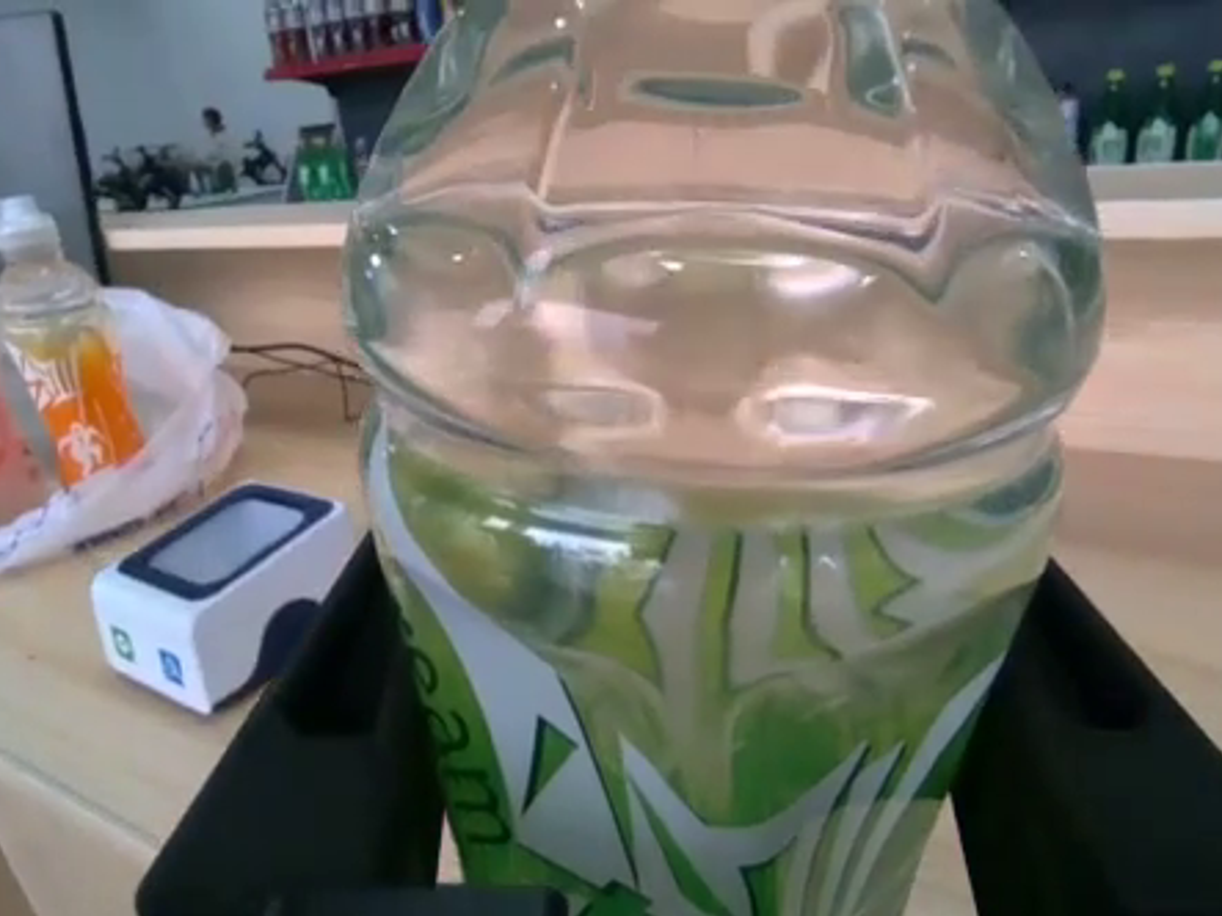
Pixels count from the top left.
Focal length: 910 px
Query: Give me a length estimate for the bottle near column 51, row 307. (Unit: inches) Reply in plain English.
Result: Best guess, 7.5 inches.
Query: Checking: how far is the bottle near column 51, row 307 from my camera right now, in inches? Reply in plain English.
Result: I'd say 24.1 inches.
